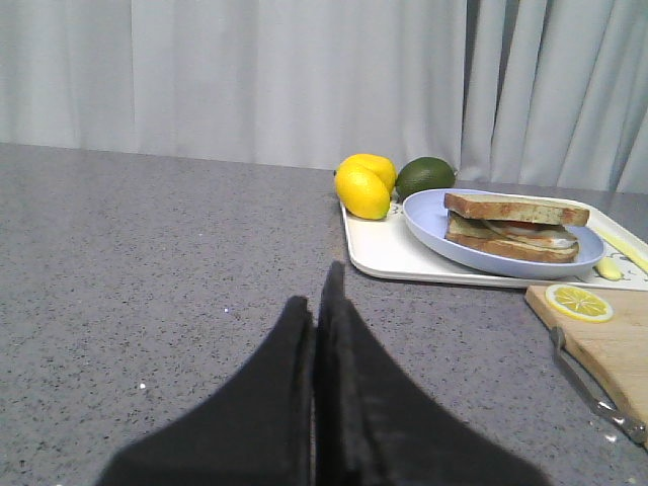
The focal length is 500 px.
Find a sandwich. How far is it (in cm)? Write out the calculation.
Pixel: (520, 228)
Edges: (449, 219), (572, 234)
Size in pixels = √((572 − 449)² + (234 − 219)²) = 124 px
Physical size ≈ 13.5 cm
Depth = focal length × physical size ÷ size in pixels = 500 × 13.5 ÷ 124 = 54.4 cm
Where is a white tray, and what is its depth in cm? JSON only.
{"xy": [386, 250], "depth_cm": 55.3}
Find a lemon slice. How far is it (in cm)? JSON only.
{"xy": [577, 303], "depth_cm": 45.3}
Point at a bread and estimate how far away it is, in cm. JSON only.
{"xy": [476, 207], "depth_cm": 51.9}
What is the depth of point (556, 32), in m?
0.753
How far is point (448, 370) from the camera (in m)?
0.379
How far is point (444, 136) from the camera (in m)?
0.808
